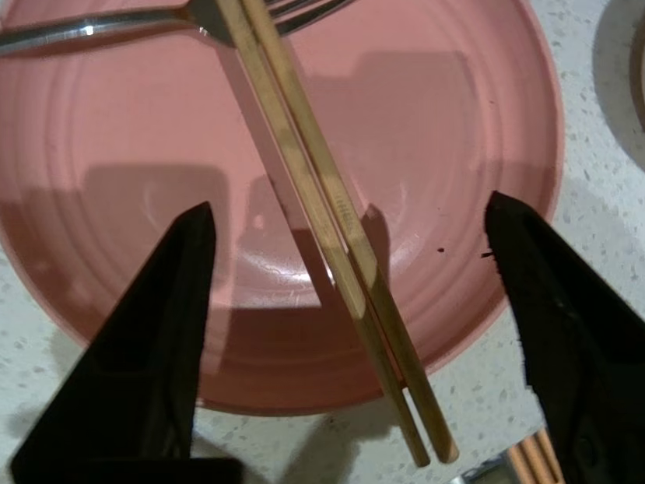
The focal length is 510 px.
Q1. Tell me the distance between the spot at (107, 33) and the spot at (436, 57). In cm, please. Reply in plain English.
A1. roughly 12 centimetres

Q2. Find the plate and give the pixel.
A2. (438, 144)

